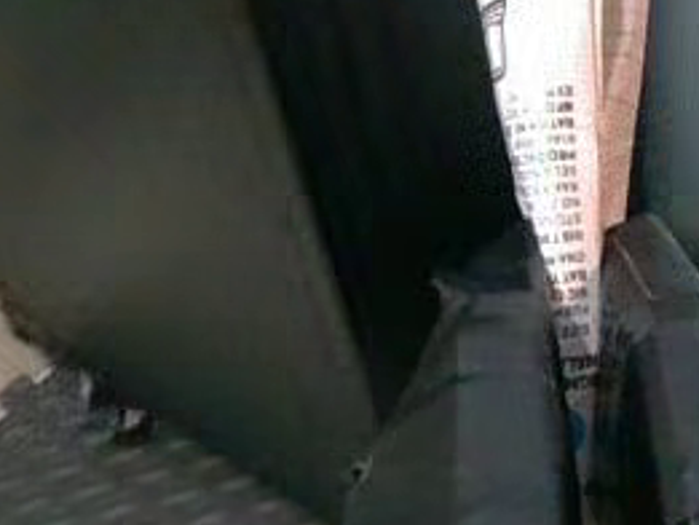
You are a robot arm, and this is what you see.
camera depth of the point at 365,70 (mm) = 484
farther from viewpoint the point at 504,381 vs the point at 148,470 = point at 148,470
viewer distance to the point at 368,172 (mm) = 523
the point at 199,507 depth (mm) = 976
